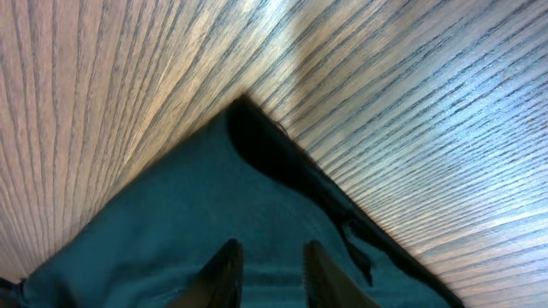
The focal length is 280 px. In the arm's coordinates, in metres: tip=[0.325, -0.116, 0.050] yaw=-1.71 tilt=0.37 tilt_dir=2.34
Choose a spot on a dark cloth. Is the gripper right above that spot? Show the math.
Dark cloth: at (235, 186)
Where the gripper would land: (298, 150)
Gap right in the image ~ -0.035 m
Gap up in the image ~ -0.034 m
Image right, in the arm's axes = (cos(yaw), sin(yaw)) = (cos(-1.71), sin(-1.71)) = (-0.139, -0.990)
Image up, in the arm's axes = (-sin(yaw), cos(yaw)) = (0.990, -0.139)
Move = gap right * image right + gap up * image up = -0.035 * (-0.139, -0.990) + (-0.034) * (0.990, -0.139) = (-0.029, 0.039) m
Target = tip + move = (0.325, -0.116) + (-0.029, 0.039) = (0.296, -0.077) m
Distance to move = sqrt((-0.029)**2 + 0.039**2) = 0.049 m
Lined up (within 0.02 m)? 0.049 >= 0.02, so no
